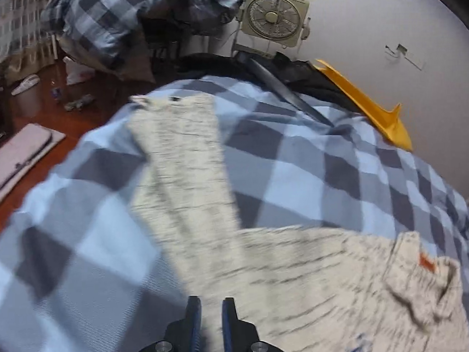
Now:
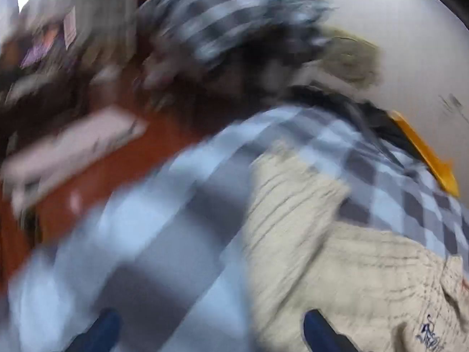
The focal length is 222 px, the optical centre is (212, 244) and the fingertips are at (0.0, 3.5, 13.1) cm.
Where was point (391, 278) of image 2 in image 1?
[293, 297]
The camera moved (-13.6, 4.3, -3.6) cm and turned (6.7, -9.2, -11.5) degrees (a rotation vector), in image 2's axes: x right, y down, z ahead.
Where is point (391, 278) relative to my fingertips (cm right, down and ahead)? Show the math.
In image 1: (293, 297)
Lens distortion: too large to triangulate
Depth by eye: about 19.0 cm
Right of the camera: about 20.5 cm
Down from the camera: about 3.9 cm
Offset = (right, down, depth) - fingertips = (20.5, 3.9, 19.0) - (0.0, 3.5, 13.1) = (20.5, 0.4, 5.9) cm
Is that point where the fingertips would close? no
